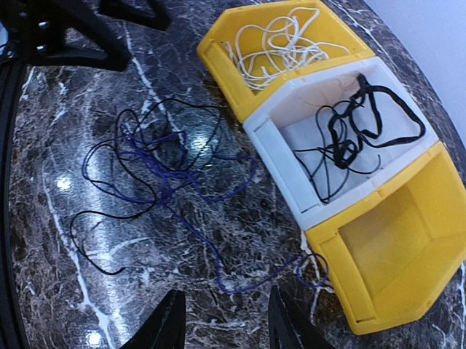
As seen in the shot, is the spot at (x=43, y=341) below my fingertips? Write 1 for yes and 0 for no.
1.

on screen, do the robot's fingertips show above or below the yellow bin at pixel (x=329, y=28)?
The robot's fingertips appear below the yellow bin at pixel (x=329, y=28) in the 2D image.

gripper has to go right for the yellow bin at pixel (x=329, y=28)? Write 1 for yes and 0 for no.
1

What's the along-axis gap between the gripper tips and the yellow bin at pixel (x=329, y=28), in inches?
That'd be 10.3 inches.

